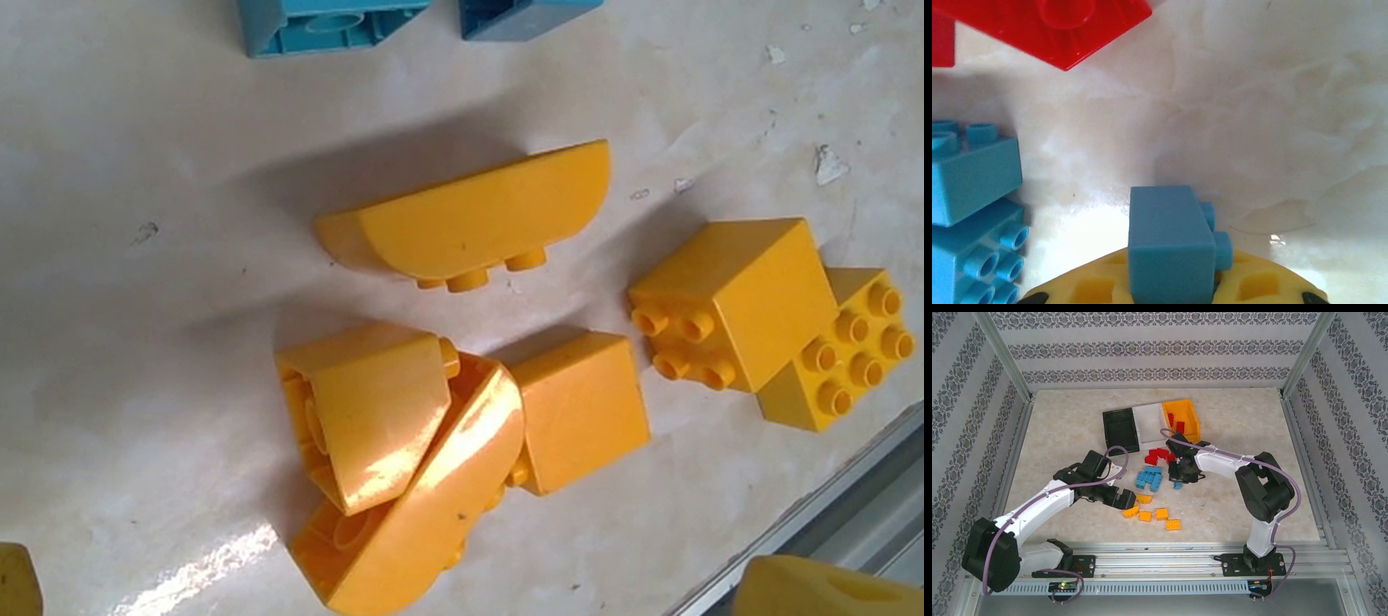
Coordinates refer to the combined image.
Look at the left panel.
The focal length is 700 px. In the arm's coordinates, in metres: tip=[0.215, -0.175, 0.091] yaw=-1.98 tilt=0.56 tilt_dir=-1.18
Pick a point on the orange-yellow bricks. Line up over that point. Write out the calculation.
Orange-yellow bricks: pixel (409, 465)
Spot straight below the gripper: (253, 452)
Offset right in the image ≈ 0.027 m
Offset up in the image ≈ 0.002 m
Image right, in the arm's axes = (cos(yaw), sin(yaw)) = (cos(-1.98), sin(-1.98)) = (-0.398, -0.917)
Image up, in the arm's axes = (-sin(yaw), cos(yaw)) = (0.917, -0.398)
Move = offset right × image right + offset up × image up = 0.027 × (-0.398, -0.917) + 0.002 × (0.917, -0.398) = (-0.009, -0.026) m
Target = tip + move = (0.215, -0.175) + (-0.009, -0.026) = (0.206, -0.201) m
Distance to move = √((-0.009)² + (-0.026)²) = 0.028 m
Lined up before the move (within 0.02 m)? 0.028 ≥ 0.02, so no
